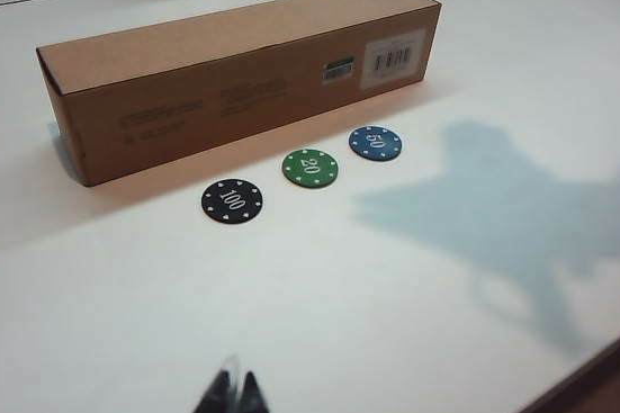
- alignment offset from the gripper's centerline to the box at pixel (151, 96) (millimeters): 74 to the left, 22 down
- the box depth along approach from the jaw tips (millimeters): 233
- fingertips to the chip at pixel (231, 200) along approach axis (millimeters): 211
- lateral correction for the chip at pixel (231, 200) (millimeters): 26 to the left
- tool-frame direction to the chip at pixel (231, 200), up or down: down
